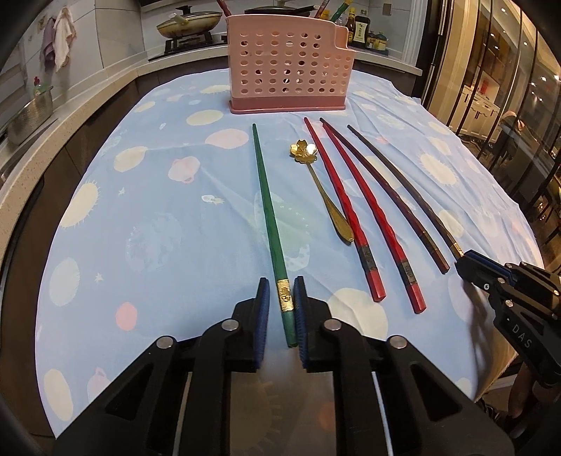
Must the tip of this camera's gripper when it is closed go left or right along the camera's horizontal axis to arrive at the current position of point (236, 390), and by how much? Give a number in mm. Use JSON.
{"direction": "left", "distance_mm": 23}

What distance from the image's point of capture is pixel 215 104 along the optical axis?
0.289 metres

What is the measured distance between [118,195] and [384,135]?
12.98 inches

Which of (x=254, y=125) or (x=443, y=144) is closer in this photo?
(x=254, y=125)

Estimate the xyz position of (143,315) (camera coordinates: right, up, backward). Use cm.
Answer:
(-8.6, -5.5, -10.8)

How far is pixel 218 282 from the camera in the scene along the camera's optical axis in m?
0.127

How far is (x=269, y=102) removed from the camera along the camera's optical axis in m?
0.265

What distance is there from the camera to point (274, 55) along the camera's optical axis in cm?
21.0

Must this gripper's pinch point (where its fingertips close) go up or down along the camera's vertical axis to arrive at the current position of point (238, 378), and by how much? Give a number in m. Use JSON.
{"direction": "down", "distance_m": 0.045}

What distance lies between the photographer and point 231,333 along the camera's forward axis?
0.073m

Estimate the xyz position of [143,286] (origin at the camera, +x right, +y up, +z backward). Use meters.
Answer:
(-0.092, -0.039, -0.120)

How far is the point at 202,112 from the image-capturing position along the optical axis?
273 mm

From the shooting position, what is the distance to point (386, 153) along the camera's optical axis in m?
0.227

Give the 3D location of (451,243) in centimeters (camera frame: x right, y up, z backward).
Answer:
(15.5, -1.4, -15.1)

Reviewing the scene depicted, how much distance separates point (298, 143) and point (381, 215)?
105 mm

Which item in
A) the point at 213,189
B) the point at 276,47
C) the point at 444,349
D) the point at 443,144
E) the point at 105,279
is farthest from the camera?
the point at 443,144

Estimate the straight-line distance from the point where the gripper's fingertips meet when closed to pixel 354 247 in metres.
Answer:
0.059

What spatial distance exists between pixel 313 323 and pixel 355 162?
0.581 ft

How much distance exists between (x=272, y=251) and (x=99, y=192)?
0.661 ft

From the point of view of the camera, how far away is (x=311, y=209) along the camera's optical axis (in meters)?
0.165

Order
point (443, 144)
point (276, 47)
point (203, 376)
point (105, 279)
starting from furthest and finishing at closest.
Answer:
point (443, 144) → point (276, 47) → point (105, 279) → point (203, 376)

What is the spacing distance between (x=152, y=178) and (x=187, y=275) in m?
0.116

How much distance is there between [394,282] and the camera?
0.129 m

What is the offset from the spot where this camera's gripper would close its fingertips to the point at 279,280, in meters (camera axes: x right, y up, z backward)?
(-0.001, 0.003, 0.002)

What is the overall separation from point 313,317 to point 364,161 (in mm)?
177

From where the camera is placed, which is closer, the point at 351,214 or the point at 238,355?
the point at 238,355
